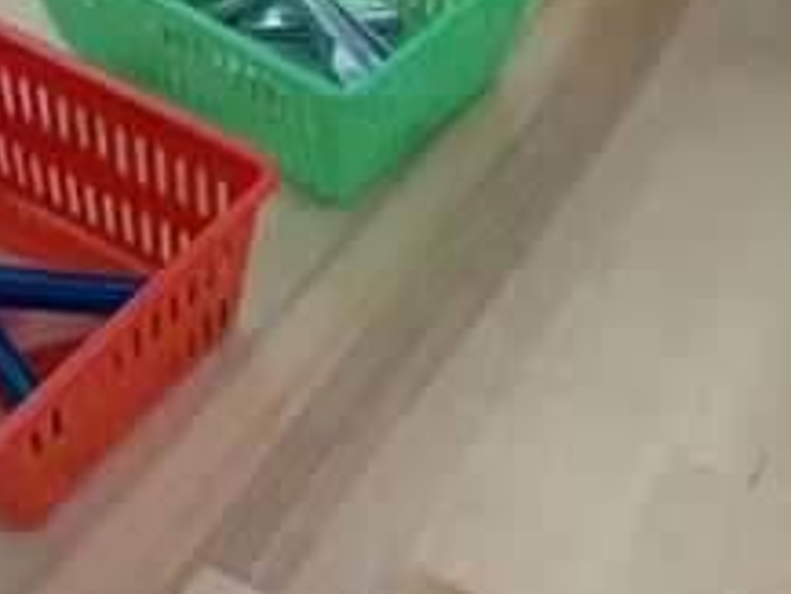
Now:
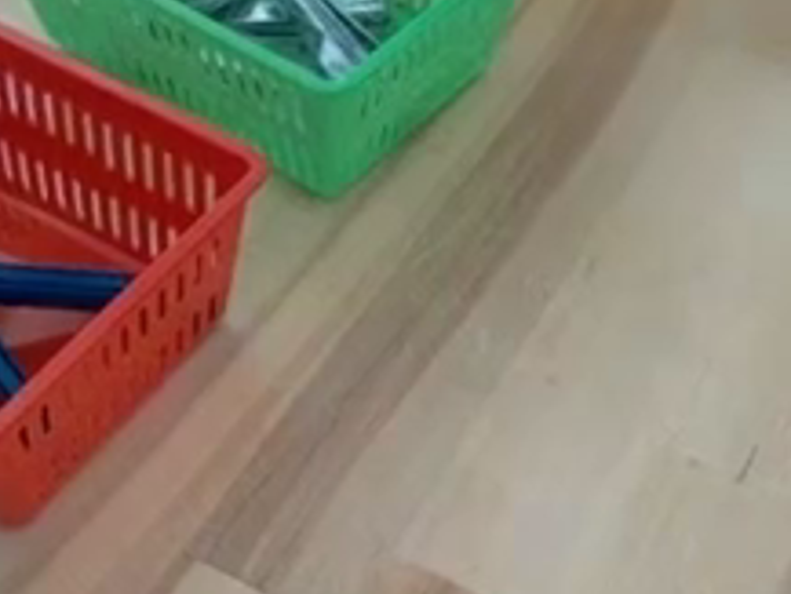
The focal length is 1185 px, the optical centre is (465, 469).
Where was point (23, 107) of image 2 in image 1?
[37, 112]
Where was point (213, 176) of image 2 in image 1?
[225, 182]
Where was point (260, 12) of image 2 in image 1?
[273, 18]
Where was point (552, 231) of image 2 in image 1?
[563, 237]
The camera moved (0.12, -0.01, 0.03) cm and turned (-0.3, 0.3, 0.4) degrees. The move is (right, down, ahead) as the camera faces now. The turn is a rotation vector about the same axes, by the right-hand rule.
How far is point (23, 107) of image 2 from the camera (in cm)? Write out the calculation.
Match in image 1: (37, 112)
Lens distortion: small
With the camera's turn undone = (37, 112) rotated by (0.3, -0.3, -0.4) degrees = (27, 108)
Disparity in x = 27 - 23 = 4 px, too small to triangulate
Depth by eye: about 32.8 cm
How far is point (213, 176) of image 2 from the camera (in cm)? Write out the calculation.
Match in image 1: (225, 182)
Lens distortion: small
With the camera's turn undone = (225, 182) rotated by (0.3, -0.3, -0.4) degrees = (216, 177)
Disparity in x = 216 - 213 = 3 px, too small to triangulate
Depth by eye: about 30.6 cm
